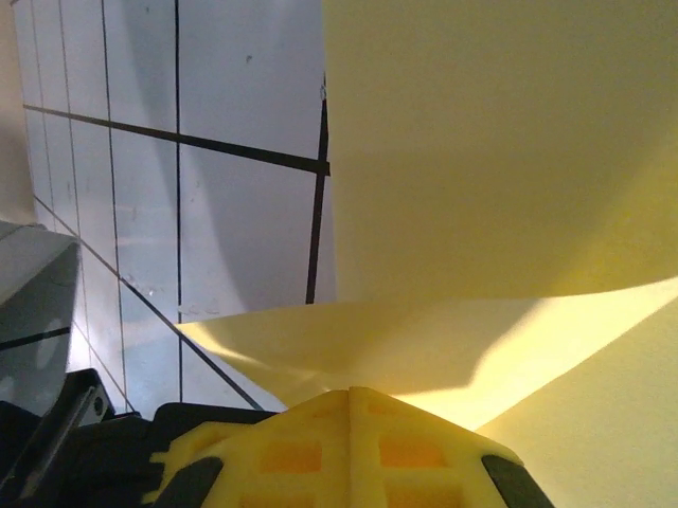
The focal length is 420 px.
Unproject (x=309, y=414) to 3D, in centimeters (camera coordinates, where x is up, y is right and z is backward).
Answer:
(-2.9, -0.5, -7.8)

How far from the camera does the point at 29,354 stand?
90 millimetres

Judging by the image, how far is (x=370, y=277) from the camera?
11.5cm

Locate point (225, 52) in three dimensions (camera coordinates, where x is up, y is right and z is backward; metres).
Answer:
(0.076, -0.042, -0.153)

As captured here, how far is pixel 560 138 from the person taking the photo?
0.076 metres

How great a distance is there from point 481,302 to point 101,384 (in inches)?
5.06

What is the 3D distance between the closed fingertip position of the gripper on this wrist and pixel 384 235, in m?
0.045

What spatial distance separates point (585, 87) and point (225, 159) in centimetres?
12.7

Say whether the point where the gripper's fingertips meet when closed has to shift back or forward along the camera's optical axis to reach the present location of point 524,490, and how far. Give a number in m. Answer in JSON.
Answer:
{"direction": "back", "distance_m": 0.038}

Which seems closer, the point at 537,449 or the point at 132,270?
the point at 537,449

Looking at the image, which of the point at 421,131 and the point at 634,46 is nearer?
the point at 634,46

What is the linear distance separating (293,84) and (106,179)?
8.18 inches

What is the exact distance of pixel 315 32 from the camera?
0.118 m

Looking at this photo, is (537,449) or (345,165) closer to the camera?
(537,449)

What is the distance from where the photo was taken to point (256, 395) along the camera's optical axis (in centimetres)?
17.1

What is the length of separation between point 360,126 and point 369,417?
7.2cm

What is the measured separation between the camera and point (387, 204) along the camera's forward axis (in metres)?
0.108

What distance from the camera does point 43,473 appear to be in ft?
0.351

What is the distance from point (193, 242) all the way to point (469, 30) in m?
0.150

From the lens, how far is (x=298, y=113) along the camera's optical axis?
0.128 metres

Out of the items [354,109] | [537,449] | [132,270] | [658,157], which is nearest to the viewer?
[658,157]

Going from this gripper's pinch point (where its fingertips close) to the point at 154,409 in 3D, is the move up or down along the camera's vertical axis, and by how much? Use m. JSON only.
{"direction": "down", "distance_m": 0.064}

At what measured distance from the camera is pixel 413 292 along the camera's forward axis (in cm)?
10.5

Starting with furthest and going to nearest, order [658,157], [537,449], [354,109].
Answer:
[354,109]
[537,449]
[658,157]

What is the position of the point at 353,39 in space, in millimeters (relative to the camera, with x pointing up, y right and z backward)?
(57, 4, -108)

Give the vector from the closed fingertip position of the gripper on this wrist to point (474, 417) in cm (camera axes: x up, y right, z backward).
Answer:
(-0.3, 3.0, -0.4)

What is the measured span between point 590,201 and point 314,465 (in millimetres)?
66
